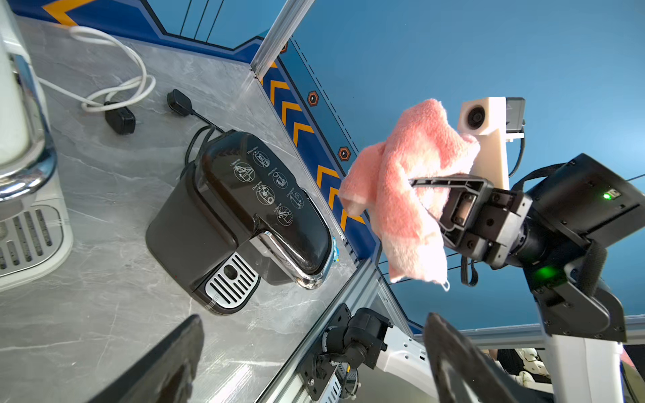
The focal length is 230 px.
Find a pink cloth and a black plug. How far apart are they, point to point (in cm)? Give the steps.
Pink cloth: pixel (424, 150), depth ≈ 18.2 cm
Black plug: pixel (119, 118), depth ≈ 37.3 cm
Gap in the image plane ≈ 42.0 cm
Depth gap = 37.3 - 18.2 = 19.1 cm
Straight-line distance = √(gap in the image plane² + depth gap²) = √(42.0² + 19.1²) = 46.1 cm
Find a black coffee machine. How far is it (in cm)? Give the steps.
Position in the image: (238, 227)
Opposite edges: (183, 174), (287, 282)
Span in the image = √((287 - 183)² + (282 - 174)²) = 150 px
Real span ≈ 17.4 cm
Distance from the camera = focal length · real span / span in the image = 230 · 17.4 / 150 = 26.7 cm
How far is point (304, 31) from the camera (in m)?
0.696
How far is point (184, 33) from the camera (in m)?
0.578
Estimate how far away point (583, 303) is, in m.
0.223
